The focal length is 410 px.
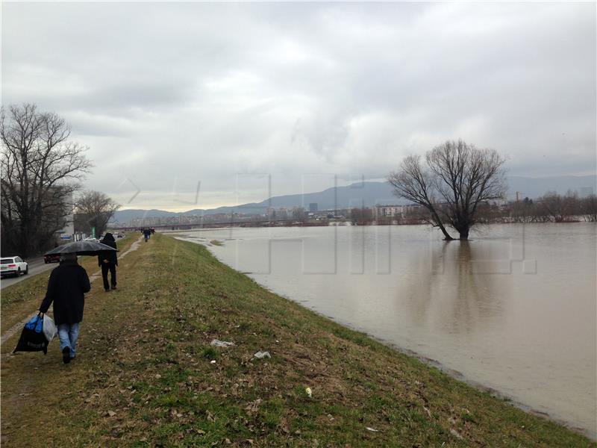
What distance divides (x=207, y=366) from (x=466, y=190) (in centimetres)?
7133

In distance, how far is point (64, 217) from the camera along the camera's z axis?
68125 millimetres

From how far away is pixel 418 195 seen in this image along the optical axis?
71500 mm

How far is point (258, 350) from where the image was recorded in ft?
29.0

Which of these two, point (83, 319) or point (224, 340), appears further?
point (83, 319)

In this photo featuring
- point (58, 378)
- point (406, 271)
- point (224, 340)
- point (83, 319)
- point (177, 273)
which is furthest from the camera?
point (406, 271)

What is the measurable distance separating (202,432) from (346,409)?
2.48 metres

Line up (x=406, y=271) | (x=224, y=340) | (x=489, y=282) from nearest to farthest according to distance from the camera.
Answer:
(x=224, y=340), (x=489, y=282), (x=406, y=271)

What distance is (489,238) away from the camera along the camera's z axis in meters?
71.8

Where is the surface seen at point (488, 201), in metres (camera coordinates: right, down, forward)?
(34.45, -3.99, 73.88)

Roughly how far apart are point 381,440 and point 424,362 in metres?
7.16

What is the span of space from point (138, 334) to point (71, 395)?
3.02m

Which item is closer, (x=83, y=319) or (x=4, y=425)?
(x=4, y=425)

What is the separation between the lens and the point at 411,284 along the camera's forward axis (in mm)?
27281

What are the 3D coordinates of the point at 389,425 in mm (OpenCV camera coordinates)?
(1454, 3237, 6531)

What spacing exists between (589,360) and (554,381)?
2.44 m

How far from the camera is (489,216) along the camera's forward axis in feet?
258

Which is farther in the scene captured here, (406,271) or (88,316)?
(406,271)

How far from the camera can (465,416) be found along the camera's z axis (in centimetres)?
784

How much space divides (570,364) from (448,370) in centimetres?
391

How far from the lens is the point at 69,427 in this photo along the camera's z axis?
212 inches

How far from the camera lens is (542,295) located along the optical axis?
22812 millimetres

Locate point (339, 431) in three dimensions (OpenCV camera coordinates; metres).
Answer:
(0.60, 3.03, 5.94)
